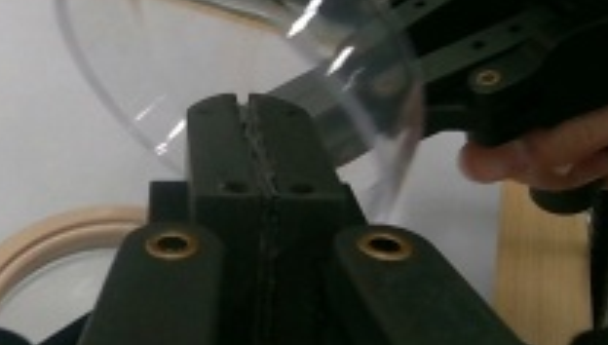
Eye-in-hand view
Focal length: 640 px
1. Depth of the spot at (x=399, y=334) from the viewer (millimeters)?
about 65 mm
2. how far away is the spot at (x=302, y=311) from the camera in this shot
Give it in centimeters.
about 8.8 cm
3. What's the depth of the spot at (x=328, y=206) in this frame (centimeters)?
about 8.9 cm
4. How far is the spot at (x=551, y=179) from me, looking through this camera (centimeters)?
about 21.8 cm
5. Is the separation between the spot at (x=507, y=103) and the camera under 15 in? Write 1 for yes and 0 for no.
1
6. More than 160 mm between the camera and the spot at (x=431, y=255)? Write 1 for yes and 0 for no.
0
